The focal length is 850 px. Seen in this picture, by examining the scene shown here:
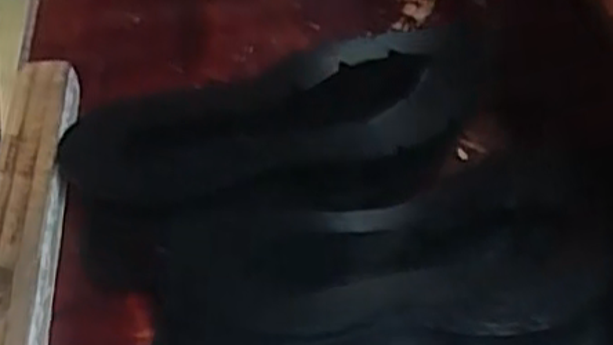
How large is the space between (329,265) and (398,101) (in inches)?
4.65

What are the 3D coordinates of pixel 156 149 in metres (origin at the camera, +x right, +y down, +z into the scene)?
(-0.084, -0.013, 0.480)

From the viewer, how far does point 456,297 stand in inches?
15.03

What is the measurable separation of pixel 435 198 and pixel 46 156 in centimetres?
21.7

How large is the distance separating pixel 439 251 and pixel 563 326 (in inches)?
2.63

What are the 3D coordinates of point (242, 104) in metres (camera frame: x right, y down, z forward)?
(-0.036, -0.039, 0.481)

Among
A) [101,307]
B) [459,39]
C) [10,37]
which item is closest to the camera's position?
[101,307]

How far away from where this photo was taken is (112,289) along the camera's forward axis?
1.444ft

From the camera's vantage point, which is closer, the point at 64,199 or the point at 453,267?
the point at 453,267

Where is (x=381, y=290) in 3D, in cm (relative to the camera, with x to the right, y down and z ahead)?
(3.5, 5.5, 39.0)

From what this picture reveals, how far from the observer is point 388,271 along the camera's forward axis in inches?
15.68

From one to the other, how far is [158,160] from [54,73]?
10.8 cm

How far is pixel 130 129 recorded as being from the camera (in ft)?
1.640

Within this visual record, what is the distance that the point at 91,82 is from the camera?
1.837 ft

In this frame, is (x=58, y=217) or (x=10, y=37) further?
(x=10, y=37)

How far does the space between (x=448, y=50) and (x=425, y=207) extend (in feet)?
0.430

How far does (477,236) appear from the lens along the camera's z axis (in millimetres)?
415

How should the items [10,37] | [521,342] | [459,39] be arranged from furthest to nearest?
[10,37] > [459,39] > [521,342]

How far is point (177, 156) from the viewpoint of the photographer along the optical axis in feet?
1.546

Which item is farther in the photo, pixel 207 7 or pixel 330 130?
pixel 207 7

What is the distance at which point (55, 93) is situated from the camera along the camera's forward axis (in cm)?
52.0

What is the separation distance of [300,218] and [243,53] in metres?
0.191

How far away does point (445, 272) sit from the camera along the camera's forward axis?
1.292ft
